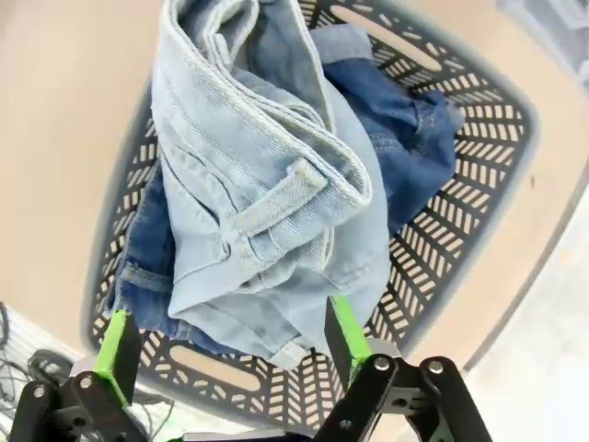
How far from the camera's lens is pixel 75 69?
0.847 feet

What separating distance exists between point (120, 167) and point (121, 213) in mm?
36

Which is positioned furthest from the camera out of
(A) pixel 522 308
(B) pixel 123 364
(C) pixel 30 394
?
(A) pixel 522 308

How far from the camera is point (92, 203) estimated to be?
303 mm

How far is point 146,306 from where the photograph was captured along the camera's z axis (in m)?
0.236

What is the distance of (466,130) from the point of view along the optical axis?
242 mm

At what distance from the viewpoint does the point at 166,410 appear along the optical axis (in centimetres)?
58.2

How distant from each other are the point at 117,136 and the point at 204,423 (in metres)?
0.572

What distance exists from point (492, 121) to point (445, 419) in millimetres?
210

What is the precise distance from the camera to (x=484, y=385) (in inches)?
49.92

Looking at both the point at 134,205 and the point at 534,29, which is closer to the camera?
the point at 134,205

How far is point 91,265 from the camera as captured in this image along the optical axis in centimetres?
18.9

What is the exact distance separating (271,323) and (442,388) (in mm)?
163

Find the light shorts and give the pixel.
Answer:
(267, 184)

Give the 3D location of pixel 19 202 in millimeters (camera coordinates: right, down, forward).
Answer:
(-330, -31, 300)

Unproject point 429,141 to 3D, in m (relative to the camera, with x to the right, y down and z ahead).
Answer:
(0.090, -0.059, 0.207)

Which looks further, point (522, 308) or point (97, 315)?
point (522, 308)

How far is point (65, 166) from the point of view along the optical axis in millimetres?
290
